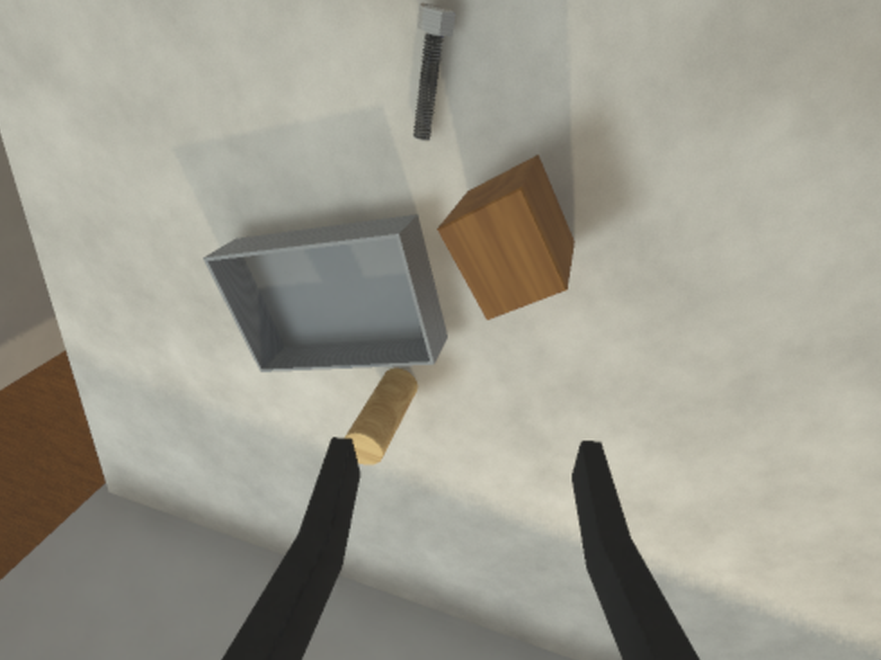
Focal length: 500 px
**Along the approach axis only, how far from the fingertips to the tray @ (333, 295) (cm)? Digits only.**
21.1

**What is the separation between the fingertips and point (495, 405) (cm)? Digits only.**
24.4

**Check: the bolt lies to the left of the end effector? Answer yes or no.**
Yes

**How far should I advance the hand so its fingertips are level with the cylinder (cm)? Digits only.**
14.1

